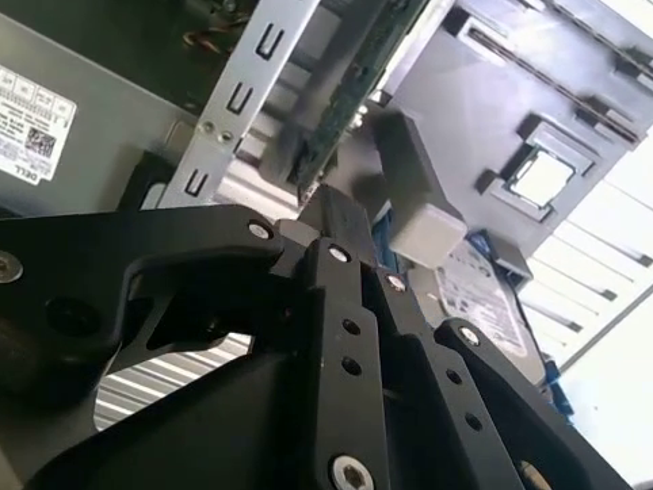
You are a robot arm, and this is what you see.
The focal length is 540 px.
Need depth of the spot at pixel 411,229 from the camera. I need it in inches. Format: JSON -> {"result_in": 9.6}
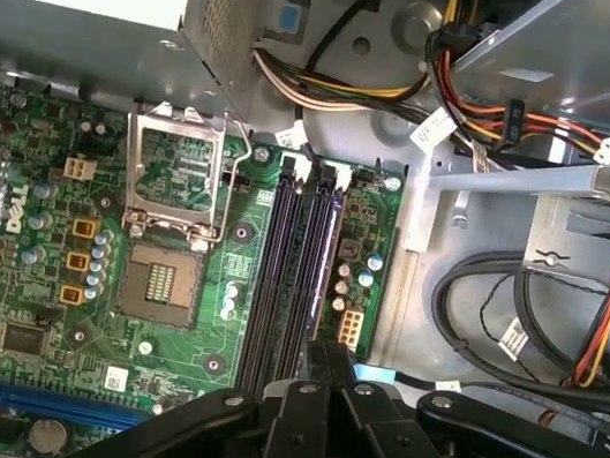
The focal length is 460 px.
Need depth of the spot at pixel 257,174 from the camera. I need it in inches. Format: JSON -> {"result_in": 9.6}
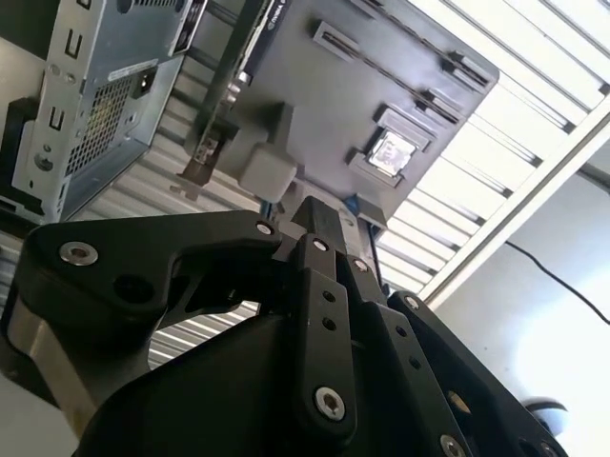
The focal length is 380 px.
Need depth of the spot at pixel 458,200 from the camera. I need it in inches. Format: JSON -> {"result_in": 15.3}
